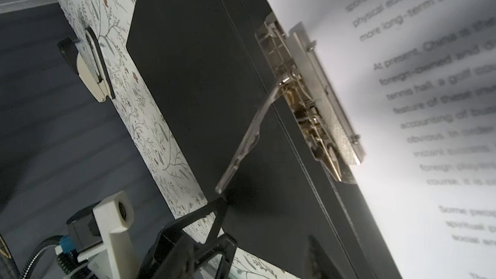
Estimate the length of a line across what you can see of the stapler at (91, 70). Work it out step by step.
True size ≈ 13.3 cm
Endpoints: (76, 40), (106, 98)
Apparent size = √((106 − 76)² + (98 − 40)²) = 65 px
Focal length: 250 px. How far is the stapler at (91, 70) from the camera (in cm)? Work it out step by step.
Distance from the camera = focal length × true size ÷ apparent size = 250 × 13.3 ÷ 65 = 51.2 cm
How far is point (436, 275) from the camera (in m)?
0.129
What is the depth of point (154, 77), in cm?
32.2
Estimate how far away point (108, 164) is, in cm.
63.9
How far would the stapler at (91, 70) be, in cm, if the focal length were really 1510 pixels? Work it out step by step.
Distance from the camera = focal length × true size ÷ apparent size = 1510 × 13.3 ÷ 65 = 309.0 cm
